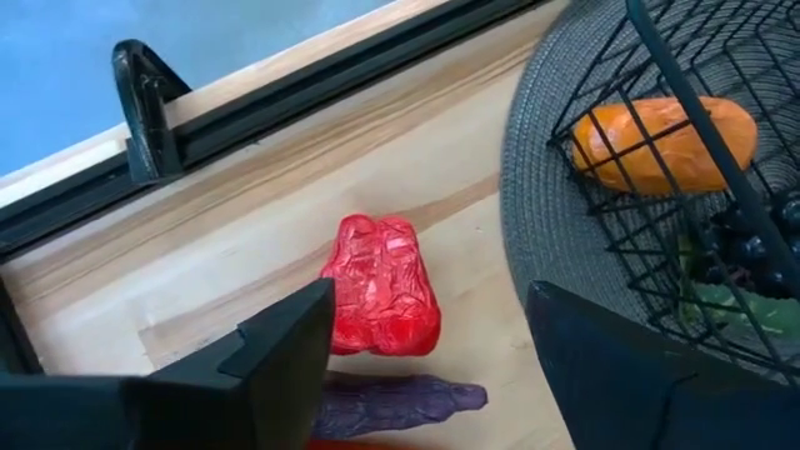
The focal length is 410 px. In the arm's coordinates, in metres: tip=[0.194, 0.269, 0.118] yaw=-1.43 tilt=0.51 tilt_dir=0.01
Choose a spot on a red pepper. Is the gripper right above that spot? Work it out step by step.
Red pepper: pixel (381, 286)
Going straight down, the gripper lands at: (413, 297)
Gap right in the image ≈ -0.014 m
Gap up in the image ≈ 0.005 m
Image right, in the arm's axes = (cos(yaw), sin(yaw)) = (cos(-1.43), sin(-1.43)) = (0.140, -0.990)
Image up, in the arm's axes = (-sin(yaw), cos(yaw)) = (0.990, 0.140)
Move = gap right × image right + gap up × image up = -0.014 × (0.140, -0.990) + 0.005 × (0.990, 0.140) = (0.003, 0.015) m
Goal = tip + move = (0.194, 0.269) + (0.003, 0.015) = (0.197, 0.284) m
Length of the move = √(0.003² + 0.015²) = 0.015 m
Lined up (within 0.02 m)? 0.015 < 0.02, so yes
